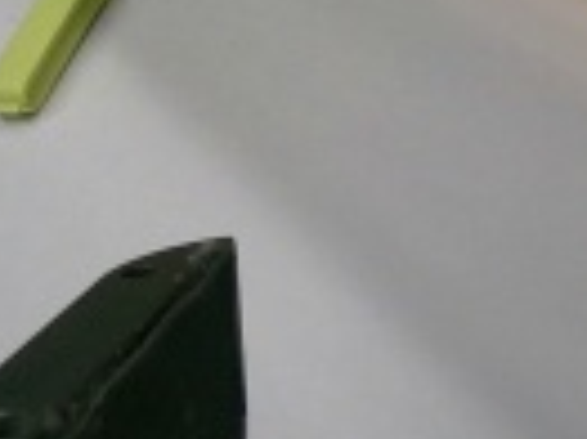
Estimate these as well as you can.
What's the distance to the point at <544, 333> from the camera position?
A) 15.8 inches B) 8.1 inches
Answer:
B
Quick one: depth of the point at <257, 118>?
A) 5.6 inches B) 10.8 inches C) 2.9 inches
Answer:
B
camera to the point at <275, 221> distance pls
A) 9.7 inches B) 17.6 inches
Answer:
A
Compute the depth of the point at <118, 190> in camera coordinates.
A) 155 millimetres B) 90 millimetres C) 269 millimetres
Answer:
C
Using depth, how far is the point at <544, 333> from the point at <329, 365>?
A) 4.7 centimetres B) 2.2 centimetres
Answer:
A
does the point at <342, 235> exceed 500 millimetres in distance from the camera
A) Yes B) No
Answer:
B
